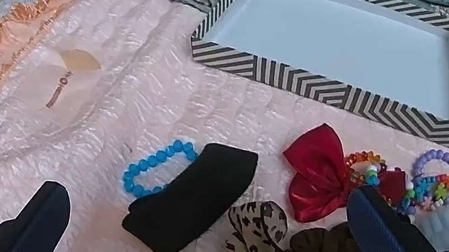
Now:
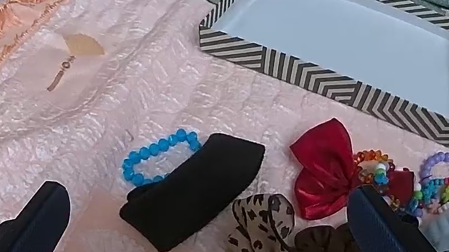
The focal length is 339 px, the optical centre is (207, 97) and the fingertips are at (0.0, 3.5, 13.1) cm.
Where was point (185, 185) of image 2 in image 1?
[184, 194]
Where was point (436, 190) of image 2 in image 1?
[428, 188]
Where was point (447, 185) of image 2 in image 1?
[439, 182]
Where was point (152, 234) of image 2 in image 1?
[154, 243]
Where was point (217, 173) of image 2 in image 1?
[213, 181]
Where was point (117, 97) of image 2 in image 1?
[114, 111]
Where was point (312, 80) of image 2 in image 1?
[303, 86]
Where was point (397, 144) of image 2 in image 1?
[389, 143]
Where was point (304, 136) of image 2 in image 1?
[296, 142]
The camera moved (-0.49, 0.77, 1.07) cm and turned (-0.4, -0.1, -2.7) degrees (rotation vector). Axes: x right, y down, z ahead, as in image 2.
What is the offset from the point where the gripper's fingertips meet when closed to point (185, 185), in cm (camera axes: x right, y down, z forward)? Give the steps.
In image 1: (184, 194)
Lens distortion: small
With the camera's turn undone = (184, 194) rotated by (0.4, 0.1, 2.7) degrees = (180, 190)
Disparity in x = 180 - 185 = -5 px, too small to triangulate
Estimated depth: about 21.8 cm
Right of the camera = (x - centre x) * depth / focal length = (185 - 207) * 21.8 / 339 = -1.4 cm
Down from the camera = (y - centre y) * depth / focal length = (185 - 97) * 21.8 / 339 = 5.7 cm
From the fingertips = (right, down, depth) - fingertips = (-1.4, 5.7, 21.8) - (0.0, 3.5, 13.1) = (-1.4, 2.2, 8.7) cm
Between the fingers? no
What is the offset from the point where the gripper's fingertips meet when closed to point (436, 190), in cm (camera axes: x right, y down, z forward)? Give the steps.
In image 1: (428, 188)
Lens distortion: too large to triangulate
Estimated depth: about 23.7 cm
Right of the camera: about 19.8 cm
Down from the camera: about 8.1 cm
From the fingertips = (right, down, depth) - fingertips = (19.8, 8.1, 23.7) - (0.0, 3.5, 13.1) = (19.8, 4.6, 10.6) cm
Between the fingers? no
